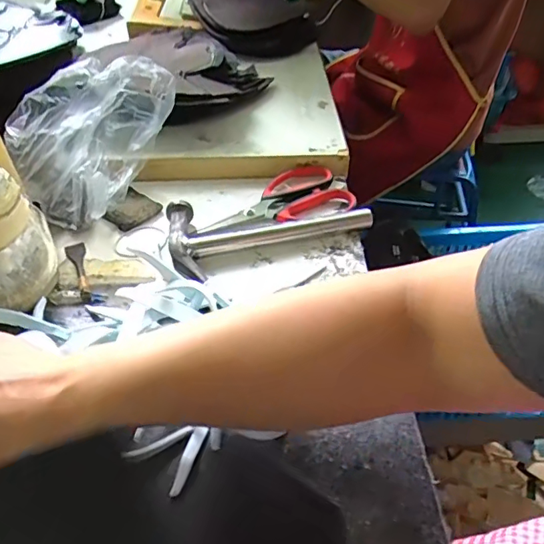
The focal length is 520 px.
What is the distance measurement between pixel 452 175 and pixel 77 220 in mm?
874

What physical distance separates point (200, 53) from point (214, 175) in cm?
17.2

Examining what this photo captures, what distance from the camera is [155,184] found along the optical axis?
0.62 m

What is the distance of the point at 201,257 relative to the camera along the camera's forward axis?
1.678 feet

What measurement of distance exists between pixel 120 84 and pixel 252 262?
217mm

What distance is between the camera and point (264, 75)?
77.0 centimetres

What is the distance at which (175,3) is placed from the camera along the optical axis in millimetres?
947

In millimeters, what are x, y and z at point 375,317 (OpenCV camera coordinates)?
(58, 26, 291)

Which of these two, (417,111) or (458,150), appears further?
(458,150)

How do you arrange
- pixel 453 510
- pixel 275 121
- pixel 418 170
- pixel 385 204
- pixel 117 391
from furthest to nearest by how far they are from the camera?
pixel 385 204 > pixel 418 170 > pixel 453 510 > pixel 275 121 > pixel 117 391

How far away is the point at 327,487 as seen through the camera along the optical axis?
0.34 meters

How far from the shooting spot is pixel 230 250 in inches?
20.72

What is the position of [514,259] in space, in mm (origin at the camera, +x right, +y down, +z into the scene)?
(117, -6, 250)

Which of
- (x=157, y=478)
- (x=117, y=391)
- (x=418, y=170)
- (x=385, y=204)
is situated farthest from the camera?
(x=385, y=204)

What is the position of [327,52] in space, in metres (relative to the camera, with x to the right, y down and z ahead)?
(0.129, -0.513, 1.216)

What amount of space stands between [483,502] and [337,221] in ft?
2.52

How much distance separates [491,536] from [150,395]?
0.35 meters

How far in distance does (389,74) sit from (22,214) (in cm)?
76.6

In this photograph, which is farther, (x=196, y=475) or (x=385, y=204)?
(x=385, y=204)

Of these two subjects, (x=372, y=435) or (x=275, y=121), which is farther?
(x=275, y=121)

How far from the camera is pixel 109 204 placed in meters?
0.57

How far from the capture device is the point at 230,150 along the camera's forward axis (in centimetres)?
62.2

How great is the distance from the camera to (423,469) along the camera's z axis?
35.0 centimetres
